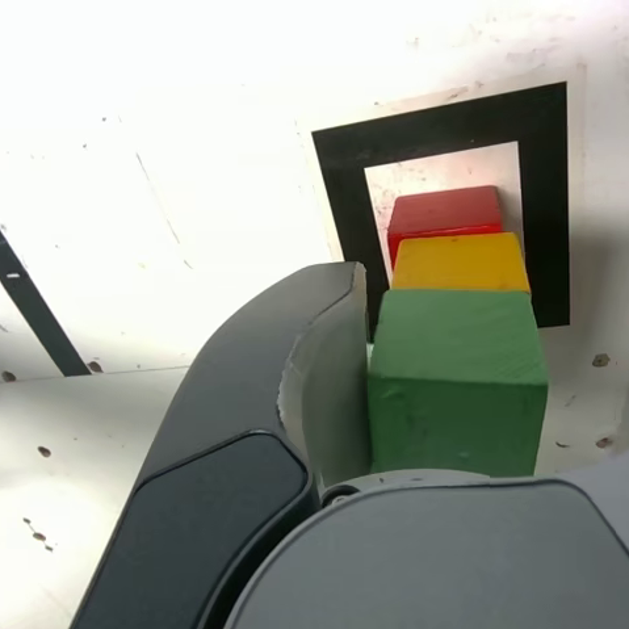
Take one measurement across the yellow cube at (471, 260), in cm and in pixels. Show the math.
Actual span ≈ 3.9 cm
Endpoints: (397, 259), (523, 262)
Span in pixels = √((523 - 397)² + (262 - 259)²) = 126 px
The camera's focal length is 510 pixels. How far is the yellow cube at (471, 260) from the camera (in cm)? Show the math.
Distance = focal length · actual span / span in pixels = 510 · 3.9 / 126 = 15.8 cm
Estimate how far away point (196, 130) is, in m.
0.21
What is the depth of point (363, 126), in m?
0.20
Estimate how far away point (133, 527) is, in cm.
6.4
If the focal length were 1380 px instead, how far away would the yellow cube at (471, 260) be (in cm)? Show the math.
Distance = focal length · actual span / span in pixels = 1380 · 3.9 / 126 = 42.7 cm
